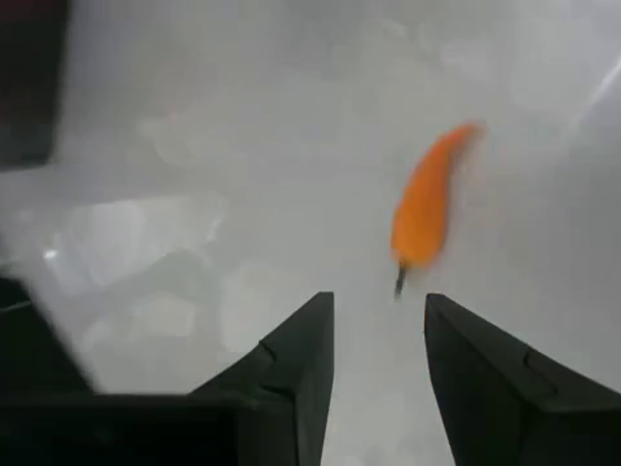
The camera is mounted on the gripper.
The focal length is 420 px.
How far is it from the point at [514, 234] over to the point at [423, 231] (inches)? Number only.
1.2

What is the distance between the camera and the point at [390, 288] (inches)? Number only.
6.7

Camera distance of the point at [540, 163] (inches)? Number only.
5.0

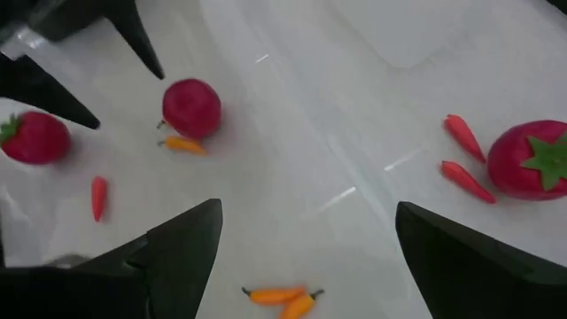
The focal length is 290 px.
How far is it from the point at [320, 140] over to the point at [89, 141] (inches)? Number only.
12.5

What is the distance between the camera and the point at [238, 263] (inches)? Number only.
11.9

Camera distance of the point at [235, 210] (inches)? Number only.
12.6

